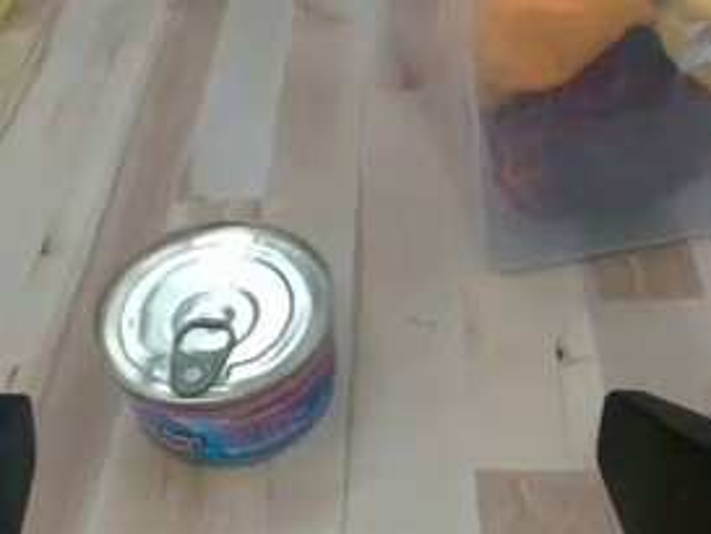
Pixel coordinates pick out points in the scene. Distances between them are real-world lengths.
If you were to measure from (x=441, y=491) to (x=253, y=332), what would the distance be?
3.25 inches

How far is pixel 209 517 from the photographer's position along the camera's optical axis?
0.286 m

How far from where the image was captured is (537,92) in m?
0.296

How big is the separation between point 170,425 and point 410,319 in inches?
4.27

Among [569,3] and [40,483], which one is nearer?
[569,3]

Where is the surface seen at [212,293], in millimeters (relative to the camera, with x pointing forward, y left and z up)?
(302, 52, -10)

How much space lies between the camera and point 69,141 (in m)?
0.452

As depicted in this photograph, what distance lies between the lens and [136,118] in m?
0.462

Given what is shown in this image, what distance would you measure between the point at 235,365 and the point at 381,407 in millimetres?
62

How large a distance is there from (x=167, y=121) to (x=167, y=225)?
87mm

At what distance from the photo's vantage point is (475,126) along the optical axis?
0.310 metres

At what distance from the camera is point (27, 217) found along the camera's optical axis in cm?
40.9

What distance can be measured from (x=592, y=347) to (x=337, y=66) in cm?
23.2

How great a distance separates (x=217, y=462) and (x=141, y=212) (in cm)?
15.5

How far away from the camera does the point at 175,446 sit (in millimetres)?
293

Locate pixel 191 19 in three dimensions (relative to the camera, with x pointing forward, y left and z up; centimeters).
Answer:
(53.7, 10.7, 16.0)

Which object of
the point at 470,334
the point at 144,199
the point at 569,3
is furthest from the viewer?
the point at 144,199

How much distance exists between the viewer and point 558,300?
0.343 metres

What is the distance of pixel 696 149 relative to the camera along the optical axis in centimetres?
32.2

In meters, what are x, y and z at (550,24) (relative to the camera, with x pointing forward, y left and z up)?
(0.275, -0.060, 0.076)

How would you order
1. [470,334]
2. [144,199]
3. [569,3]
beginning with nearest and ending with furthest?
[569,3] → [470,334] → [144,199]

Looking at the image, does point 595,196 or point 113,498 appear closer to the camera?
point 113,498
